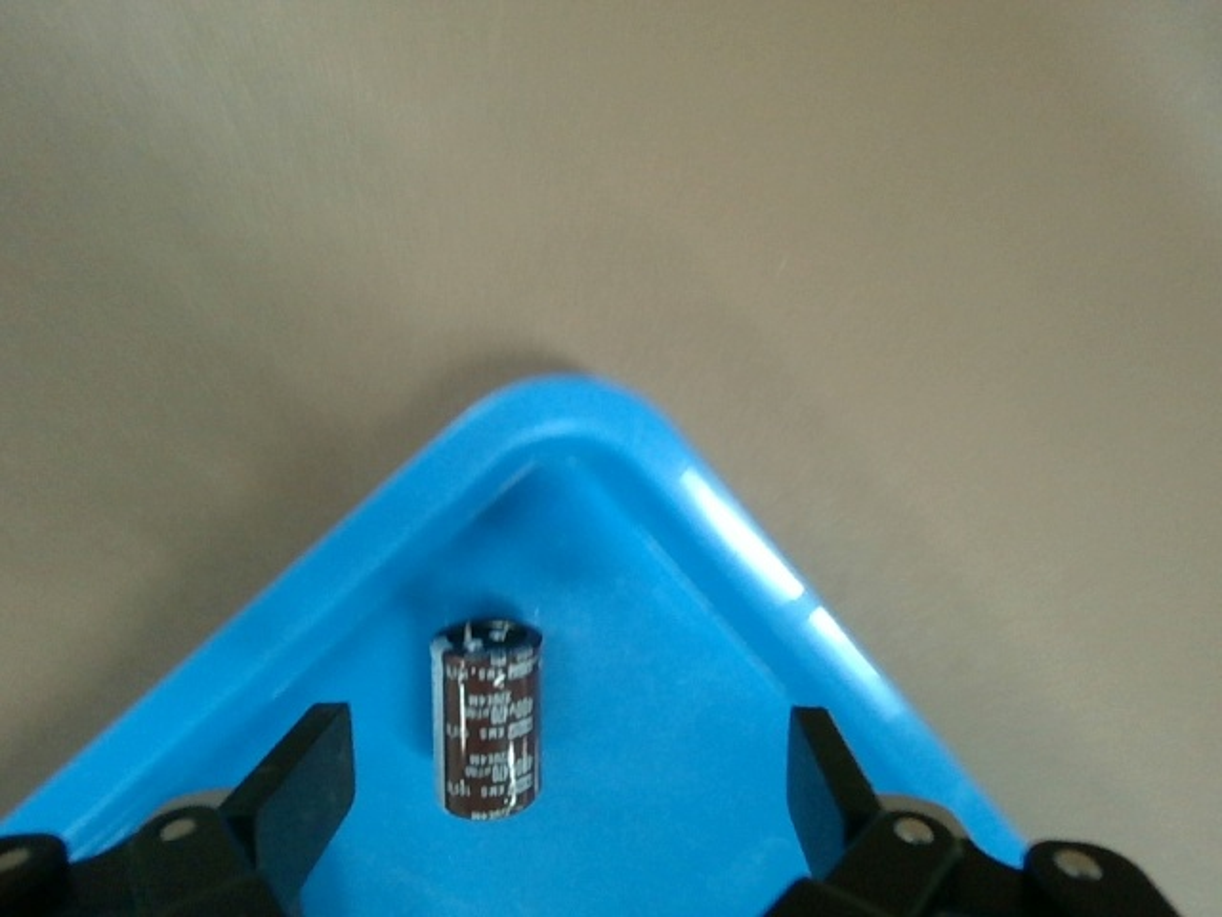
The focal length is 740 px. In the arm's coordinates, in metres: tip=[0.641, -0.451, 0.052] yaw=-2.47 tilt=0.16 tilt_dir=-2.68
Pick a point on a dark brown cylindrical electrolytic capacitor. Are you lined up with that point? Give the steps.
Dark brown cylindrical electrolytic capacitor: pixel (487, 717)
Going straight down, the gripper lands at: (552, 654)
Gap right in the image ≈ -0.019 m
Gap up in the image ≈ -0.006 m
Image right, in the arm's axes = (cos(yaw), sin(yaw)) = (cos(-2.47), sin(-2.47)) = (-0.783, -0.622)
Image up, in the arm's axes = (-sin(yaw), cos(yaw)) = (0.622, -0.783)
Move = gap right * image right + gap up * image up = -0.019 * (-0.783, -0.622) + (-0.006) * (0.622, -0.783) = (0.011, 0.017) m
New position = tip + move = (0.641, -0.451) + (0.011, 0.017) = (0.652, -0.434) m
Length of the move = sqrt(0.011^2 + 0.017^2) = 0.02025 m
Lined up (within 0.02 m)? 0.02025 >= 0.02, so no
